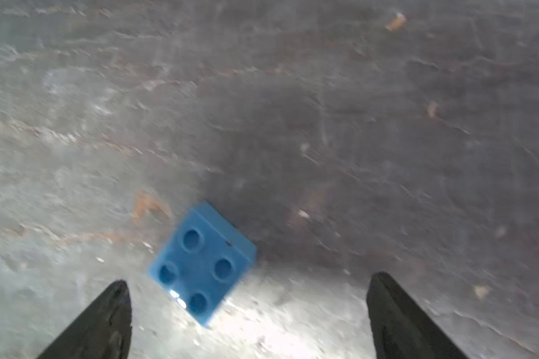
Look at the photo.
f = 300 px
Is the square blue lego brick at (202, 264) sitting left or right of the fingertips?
Left
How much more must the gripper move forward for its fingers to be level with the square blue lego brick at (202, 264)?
0.02 meters
